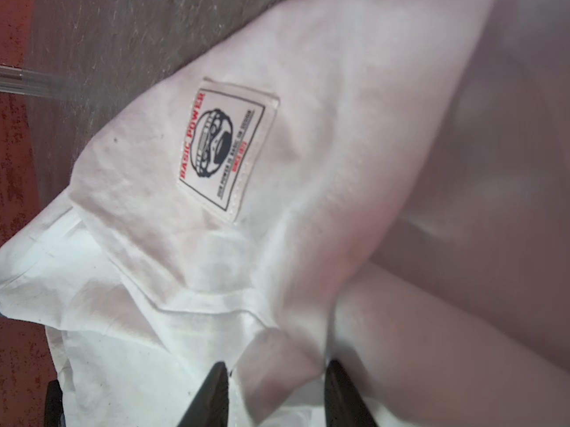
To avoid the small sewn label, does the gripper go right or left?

right

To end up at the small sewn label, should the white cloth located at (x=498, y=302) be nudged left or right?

left

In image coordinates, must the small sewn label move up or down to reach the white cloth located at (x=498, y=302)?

down

